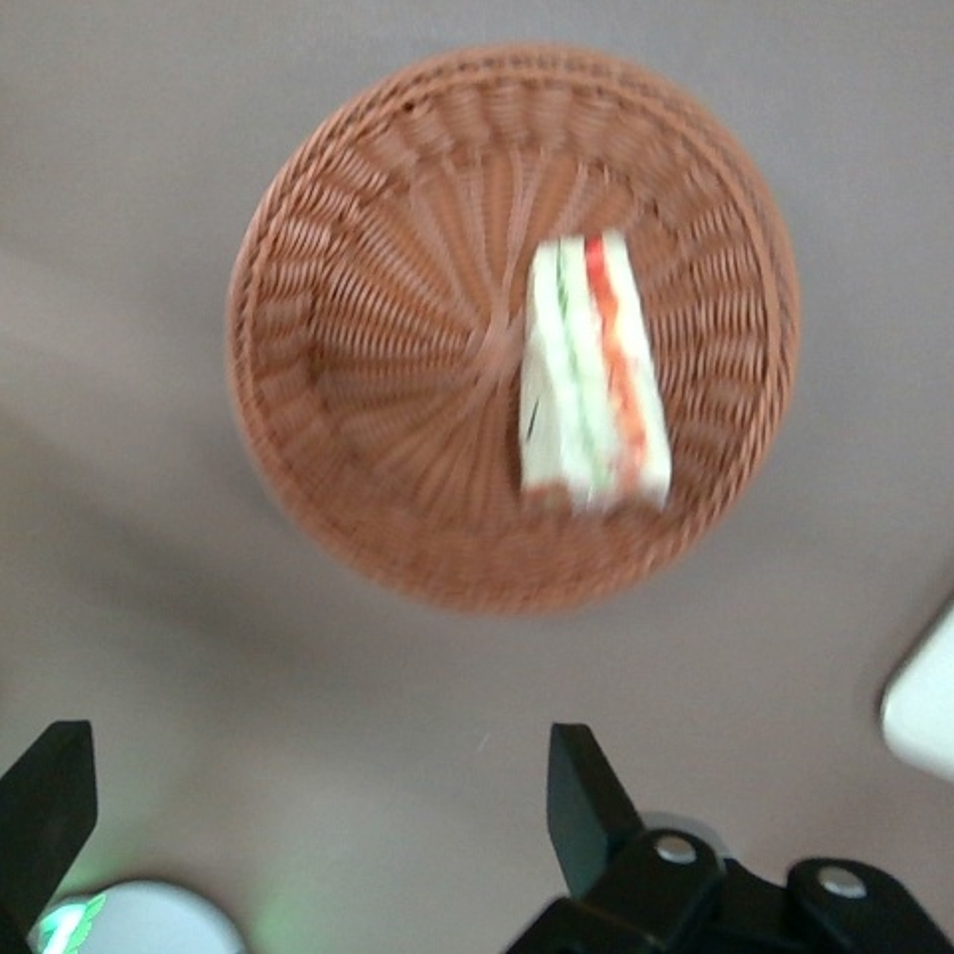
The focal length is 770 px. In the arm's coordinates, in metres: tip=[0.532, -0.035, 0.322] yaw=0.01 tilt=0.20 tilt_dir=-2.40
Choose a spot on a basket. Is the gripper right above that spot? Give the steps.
Basket: pixel (376, 287)
Where the gripper would land: (439, 421)
Gap right in the image ≈ -0.036 m
Gap up in the image ≈ 0.077 m
Image right, in the arm's axes = (cos(yaw), sin(yaw)) = (cos(0.01), sin(0.01)) = (1.000, 0.010)
Image up, in the arm's axes = (-sin(yaw), cos(yaw)) = (-0.010, 1.000)
Move = gap right * image right + gap up * image up = -0.036 * (1.000, 0.010) + 0.077 * (-0.010, 1.000) = (-0.037, 0.077) m
Target = tip + move = (0.532, -0.035) + (-0.037, 0.077) = (0.495, 0.042) m
Distance to move = sqrt((-0.037)^2 + 0.077^2) = 0.085 m
Lined up (within 0.02 m)? 0.085 >= 0.02, so no
